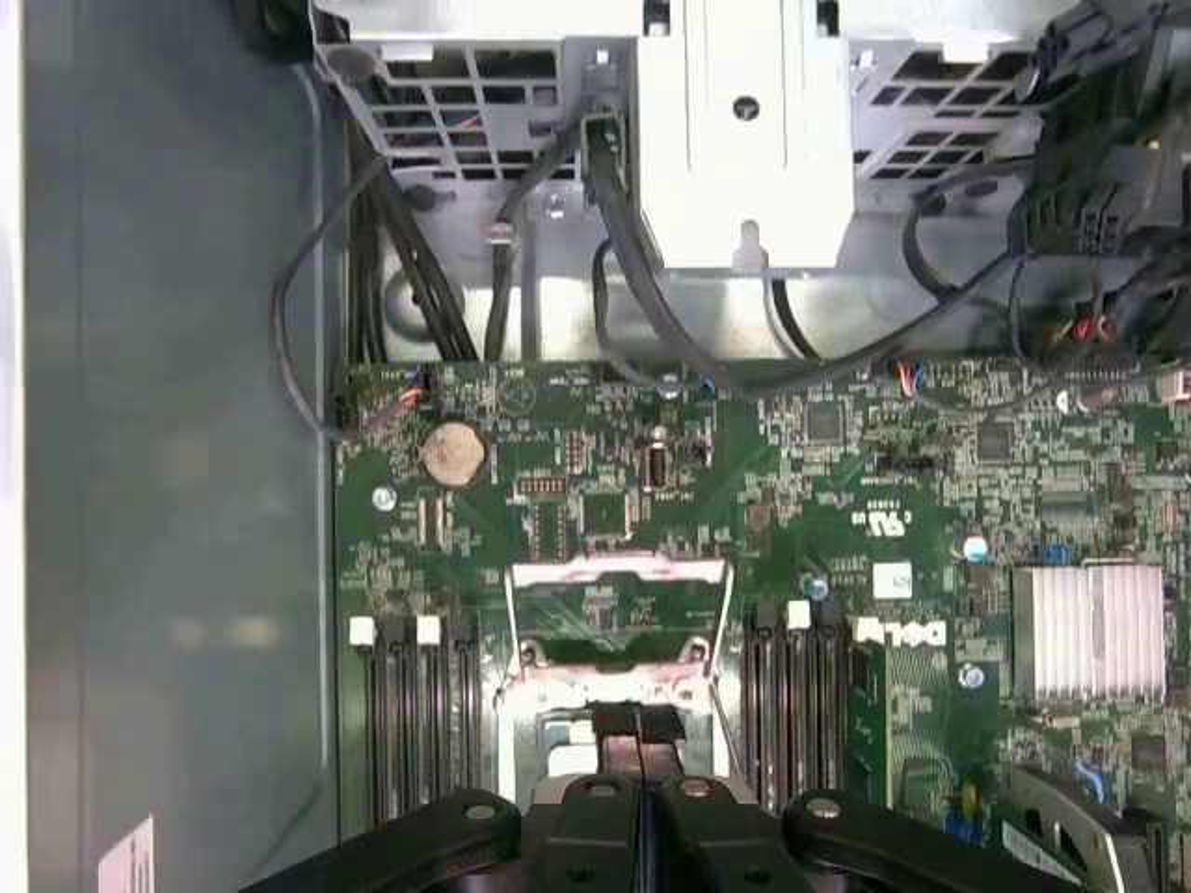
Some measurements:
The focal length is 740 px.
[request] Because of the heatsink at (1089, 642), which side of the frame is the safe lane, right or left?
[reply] left
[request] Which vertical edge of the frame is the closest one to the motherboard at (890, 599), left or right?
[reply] right
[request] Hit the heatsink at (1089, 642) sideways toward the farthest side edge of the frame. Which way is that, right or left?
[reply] left
